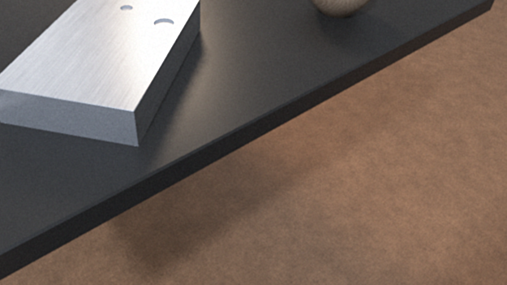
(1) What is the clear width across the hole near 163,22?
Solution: 2.3 centimetres
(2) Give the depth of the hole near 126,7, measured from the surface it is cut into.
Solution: 0.3 centimetres
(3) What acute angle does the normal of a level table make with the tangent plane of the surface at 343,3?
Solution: 19 degrees
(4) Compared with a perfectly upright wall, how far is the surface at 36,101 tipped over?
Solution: 0 degrees
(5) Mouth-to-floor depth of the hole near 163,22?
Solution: 0.5 centimetres
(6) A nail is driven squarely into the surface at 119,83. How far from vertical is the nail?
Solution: 0 degrees
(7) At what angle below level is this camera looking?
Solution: 44 degrees
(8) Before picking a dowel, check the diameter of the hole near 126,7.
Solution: 1.5 centimetres
